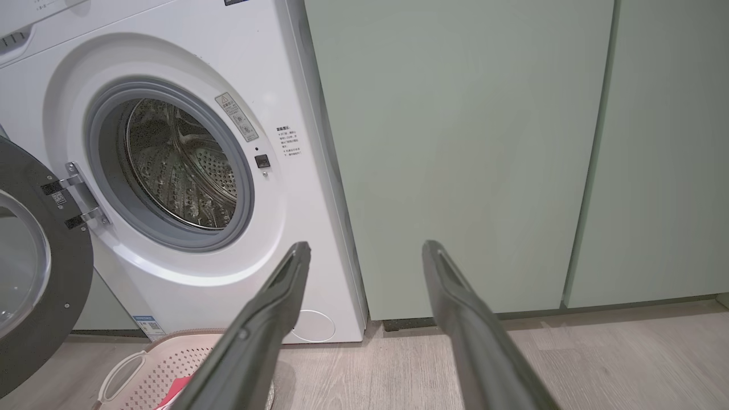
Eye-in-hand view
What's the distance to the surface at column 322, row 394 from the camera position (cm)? roughly 62.3 cm
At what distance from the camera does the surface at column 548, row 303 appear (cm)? roughly 61.1 cm
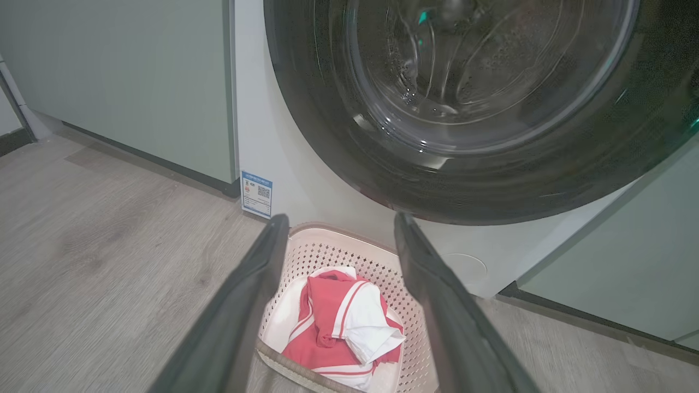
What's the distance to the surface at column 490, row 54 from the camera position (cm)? roughly 34.9 cm
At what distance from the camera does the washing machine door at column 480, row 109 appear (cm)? roughly 39.3 cm
